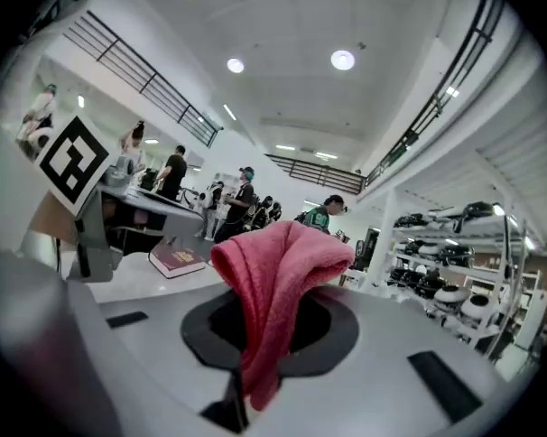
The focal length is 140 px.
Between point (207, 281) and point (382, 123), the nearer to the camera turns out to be point (207, 281).
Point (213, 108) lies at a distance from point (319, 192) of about 6.2 m.
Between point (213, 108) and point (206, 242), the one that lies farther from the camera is point (213, 108).
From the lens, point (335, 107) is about 3.9 m away.
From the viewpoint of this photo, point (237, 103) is 4.9 m away.
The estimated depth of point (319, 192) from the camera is 4.7 m.
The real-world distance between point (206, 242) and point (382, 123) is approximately 6.2 m.
